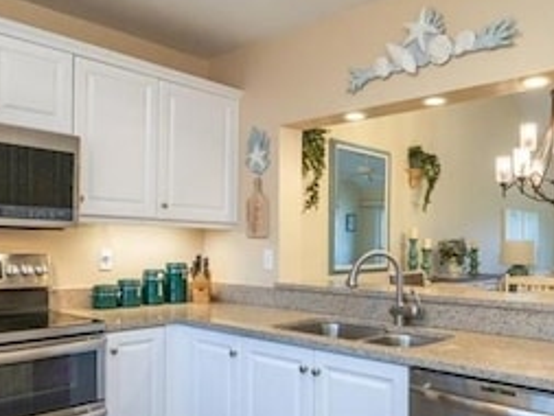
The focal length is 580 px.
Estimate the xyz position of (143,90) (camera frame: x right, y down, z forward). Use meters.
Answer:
(-0.66, -0.57, 3.01)

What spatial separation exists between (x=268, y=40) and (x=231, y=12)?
39 cm

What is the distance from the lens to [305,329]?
2.67 meters

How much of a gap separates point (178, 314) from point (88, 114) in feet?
3.40

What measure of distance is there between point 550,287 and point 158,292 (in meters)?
2.96

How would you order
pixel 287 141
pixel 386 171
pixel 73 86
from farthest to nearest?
pixel 386 171 → pixel 287 141 → pixel 73 86

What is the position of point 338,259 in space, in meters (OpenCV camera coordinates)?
(0.44, 0.37, 3.93)

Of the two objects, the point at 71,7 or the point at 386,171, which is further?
the point at 386,171

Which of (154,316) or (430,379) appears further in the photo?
(154,316)

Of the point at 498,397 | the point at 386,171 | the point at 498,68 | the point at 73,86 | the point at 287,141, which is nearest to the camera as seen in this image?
the point at 498,397

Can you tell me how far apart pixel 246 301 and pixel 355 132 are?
156 cm

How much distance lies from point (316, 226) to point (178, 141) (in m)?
0.98

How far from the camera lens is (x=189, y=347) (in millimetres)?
2770

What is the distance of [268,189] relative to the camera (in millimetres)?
3303

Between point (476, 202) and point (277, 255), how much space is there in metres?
3.63

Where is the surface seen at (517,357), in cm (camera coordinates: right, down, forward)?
(79, 49, 179)

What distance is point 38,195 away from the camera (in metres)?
2.53

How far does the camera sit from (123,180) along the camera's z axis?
9.60 ft

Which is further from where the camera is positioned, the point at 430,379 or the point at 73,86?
the point at 73,86

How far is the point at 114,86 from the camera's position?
290cm

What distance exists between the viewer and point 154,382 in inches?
106

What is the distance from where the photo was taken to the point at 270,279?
324 cm

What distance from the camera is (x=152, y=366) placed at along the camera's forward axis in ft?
8.83
